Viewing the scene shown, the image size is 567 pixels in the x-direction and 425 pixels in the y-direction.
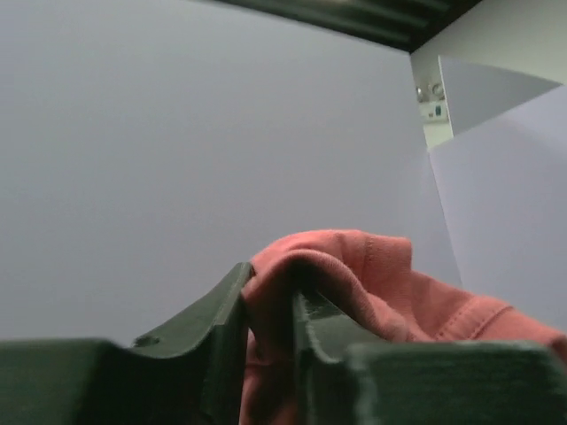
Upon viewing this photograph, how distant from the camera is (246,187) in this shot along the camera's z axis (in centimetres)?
62.3

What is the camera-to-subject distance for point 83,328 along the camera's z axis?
46.4 centimetres

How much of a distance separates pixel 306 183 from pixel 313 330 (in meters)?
0.612

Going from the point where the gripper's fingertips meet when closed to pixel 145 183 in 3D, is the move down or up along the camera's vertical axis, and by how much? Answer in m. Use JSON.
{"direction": "up", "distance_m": 0.074}

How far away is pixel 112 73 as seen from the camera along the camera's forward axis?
55.4 centimetres

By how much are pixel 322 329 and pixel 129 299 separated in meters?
0.491

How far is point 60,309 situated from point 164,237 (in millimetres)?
165

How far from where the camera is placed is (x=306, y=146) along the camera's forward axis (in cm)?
70.3

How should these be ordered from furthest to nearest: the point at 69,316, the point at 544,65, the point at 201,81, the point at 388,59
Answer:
1. the point at 544,65
2. the point at 388,59
3. the point at 201,81
4. the point at 69,316

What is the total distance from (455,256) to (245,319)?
868 millimetres

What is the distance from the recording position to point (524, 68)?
247.7 centimetres

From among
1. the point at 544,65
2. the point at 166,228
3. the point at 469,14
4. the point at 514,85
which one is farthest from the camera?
the point at 469,14

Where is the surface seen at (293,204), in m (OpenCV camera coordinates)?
(0.008, -0.020, 0.661)

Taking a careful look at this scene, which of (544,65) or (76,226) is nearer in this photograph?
(76,226)

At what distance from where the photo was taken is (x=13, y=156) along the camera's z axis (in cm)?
47.0

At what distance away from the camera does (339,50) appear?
2.630 ft

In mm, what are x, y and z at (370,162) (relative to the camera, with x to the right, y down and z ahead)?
(184, -119, 778)

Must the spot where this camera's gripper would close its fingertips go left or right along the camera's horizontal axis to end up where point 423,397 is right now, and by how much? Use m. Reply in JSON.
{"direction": "right", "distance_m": 0.020}

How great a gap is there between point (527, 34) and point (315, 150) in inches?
105.70

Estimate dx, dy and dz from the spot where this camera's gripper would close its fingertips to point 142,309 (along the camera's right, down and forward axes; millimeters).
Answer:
(-207, 113, 354)

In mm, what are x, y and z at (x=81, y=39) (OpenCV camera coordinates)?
(-330, -279, 541)

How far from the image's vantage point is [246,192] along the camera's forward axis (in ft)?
2.037

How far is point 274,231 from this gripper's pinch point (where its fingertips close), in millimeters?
481

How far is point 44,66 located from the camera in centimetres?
50.9

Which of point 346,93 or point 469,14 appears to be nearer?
point 346,93

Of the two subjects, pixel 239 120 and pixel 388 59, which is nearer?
pixel 239 120

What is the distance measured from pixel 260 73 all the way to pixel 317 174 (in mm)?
231
